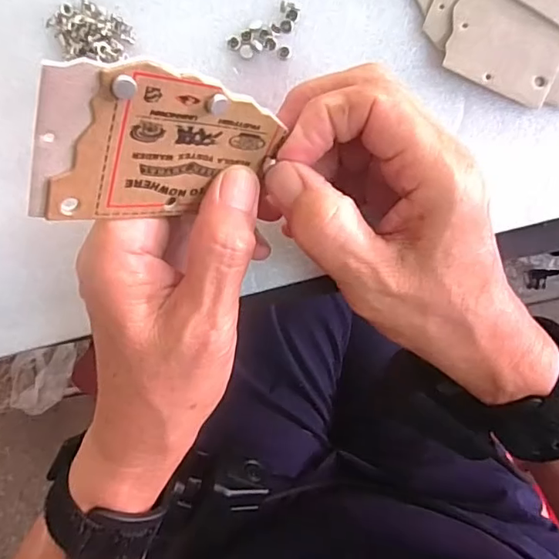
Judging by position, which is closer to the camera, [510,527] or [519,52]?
[519,52]

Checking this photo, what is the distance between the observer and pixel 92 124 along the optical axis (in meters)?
0.156

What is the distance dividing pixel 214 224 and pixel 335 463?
296mm

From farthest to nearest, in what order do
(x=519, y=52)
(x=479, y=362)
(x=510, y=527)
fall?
1. (x=510, y=527)
2. (x=519, y=52)
3. (x=479, y=362)

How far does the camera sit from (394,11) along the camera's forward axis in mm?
254

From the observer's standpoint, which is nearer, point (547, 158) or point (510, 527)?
point (547, 158)

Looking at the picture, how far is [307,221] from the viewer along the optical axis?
0.181 m

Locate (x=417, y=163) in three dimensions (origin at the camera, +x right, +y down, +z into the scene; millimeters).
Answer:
(47, -40, 177)

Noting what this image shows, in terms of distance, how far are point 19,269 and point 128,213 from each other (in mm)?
114

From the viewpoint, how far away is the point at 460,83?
0.820 feet

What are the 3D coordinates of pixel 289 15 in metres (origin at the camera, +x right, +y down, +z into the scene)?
(0.005, -0.131, 0.255)

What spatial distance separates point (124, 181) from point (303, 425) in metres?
0.297

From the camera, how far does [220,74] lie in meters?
0.260

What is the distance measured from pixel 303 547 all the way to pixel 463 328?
0.796 ft

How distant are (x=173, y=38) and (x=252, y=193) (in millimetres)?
121

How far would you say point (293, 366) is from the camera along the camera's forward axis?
1.372 ft

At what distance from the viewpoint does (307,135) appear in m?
0.187

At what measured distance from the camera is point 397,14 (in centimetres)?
25.4

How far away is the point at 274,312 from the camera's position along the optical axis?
410 millimetres

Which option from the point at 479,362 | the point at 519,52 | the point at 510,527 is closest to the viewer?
the point at 479,362

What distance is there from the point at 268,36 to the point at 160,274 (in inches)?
5.45

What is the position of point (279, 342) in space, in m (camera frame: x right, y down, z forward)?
(0.000, 0.049, 0.414)
